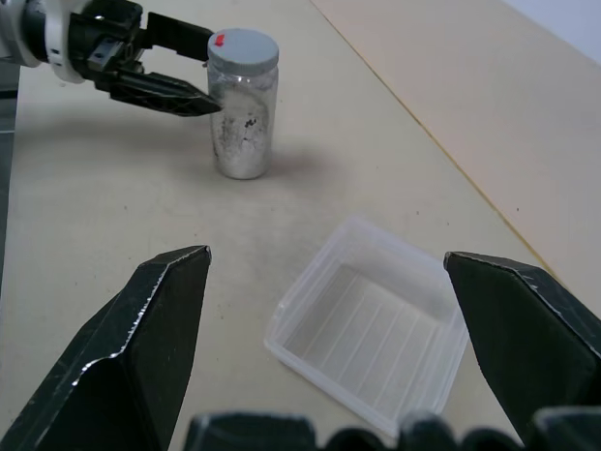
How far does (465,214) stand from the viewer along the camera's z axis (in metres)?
0.347

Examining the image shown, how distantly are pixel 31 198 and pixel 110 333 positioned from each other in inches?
11.93

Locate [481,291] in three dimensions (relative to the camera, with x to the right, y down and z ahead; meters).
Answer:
(0.041, 0.015, 0.087)

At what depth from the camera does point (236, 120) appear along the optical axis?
0.973ft

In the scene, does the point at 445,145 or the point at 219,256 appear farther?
the point at 445,145

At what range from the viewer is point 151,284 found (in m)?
0.071

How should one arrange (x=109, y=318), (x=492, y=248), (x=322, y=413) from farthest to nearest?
(x=492, y=248) → (x=322, y=413) → (x=109, y=318)

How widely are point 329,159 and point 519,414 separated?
0.314 meters

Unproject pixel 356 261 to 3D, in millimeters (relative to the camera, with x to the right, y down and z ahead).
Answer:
(44, 28, 300)

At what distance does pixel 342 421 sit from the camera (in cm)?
22.8

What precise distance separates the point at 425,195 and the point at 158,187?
0.239 m

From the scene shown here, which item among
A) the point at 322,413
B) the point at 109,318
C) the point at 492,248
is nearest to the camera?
the point at 109,318

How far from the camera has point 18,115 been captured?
0.347 meters

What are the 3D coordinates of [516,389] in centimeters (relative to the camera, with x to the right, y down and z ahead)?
(4.2, 3.2, 7.4)

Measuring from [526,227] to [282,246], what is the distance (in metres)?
0.224

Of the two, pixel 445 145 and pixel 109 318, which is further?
pixel 445 145

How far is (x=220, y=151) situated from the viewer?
32.2 cm

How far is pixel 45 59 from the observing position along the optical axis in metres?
0.284

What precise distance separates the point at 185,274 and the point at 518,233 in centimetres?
33.8

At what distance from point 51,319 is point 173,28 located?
0.239 m

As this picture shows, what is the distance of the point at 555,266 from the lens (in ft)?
1.045

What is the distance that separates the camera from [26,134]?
0.335 meters
